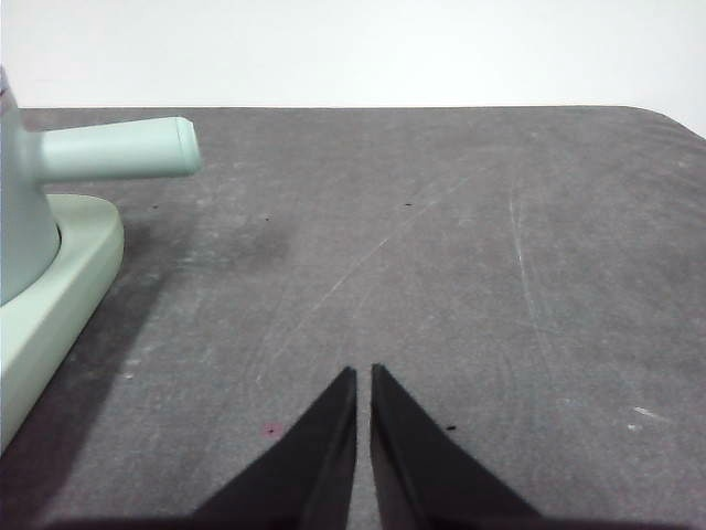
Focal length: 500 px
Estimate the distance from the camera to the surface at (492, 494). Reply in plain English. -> In this image, the depth of the surface at (492, 494) is roughly 7 centimeters.
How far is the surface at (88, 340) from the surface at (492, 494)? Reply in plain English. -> distance from the surface at (88, 340) to the surface at (492, 494) is roughly 29 centimeters
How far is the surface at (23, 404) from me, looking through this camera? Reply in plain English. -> The distance between the camera and the surface at (23, 404) comes out to 22 centimeters.
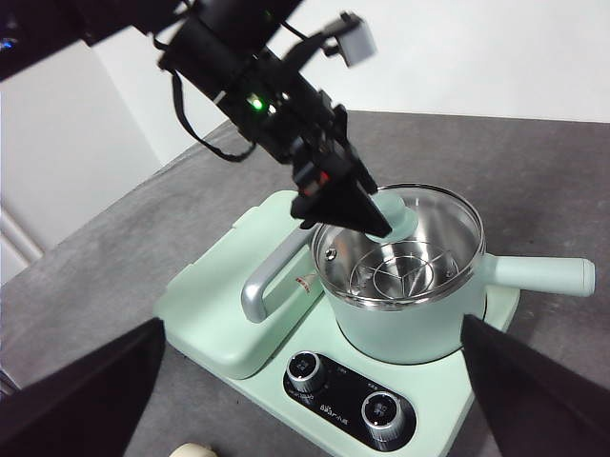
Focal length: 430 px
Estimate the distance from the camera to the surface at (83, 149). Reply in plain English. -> In this image, the depth of the surface at (83, 149) is roughly 145 centimeters.
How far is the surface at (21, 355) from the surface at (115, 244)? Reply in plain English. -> distance from the surface at (21, 355) to the surface at (115, 244) is roughly 23 centimeters
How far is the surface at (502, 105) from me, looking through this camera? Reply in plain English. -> The distance between the camera and the surface at (502, 105) comes out to 75 centimeters.
